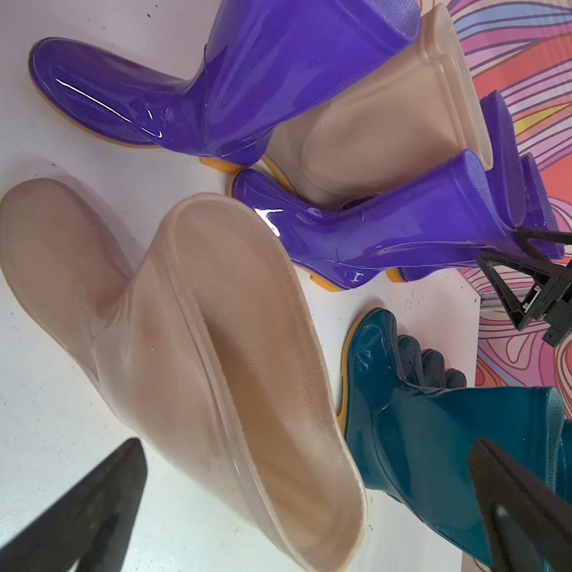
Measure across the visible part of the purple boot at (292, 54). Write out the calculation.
Actual size: about 32.4 cm
Edges: (80, 123), (420, 13)
Size in pixels = sqrt((420 - 80)^2 + (123 - 13)^2) = 357 px
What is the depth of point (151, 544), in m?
0.33
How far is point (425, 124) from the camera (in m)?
0.36
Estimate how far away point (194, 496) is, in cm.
36.0
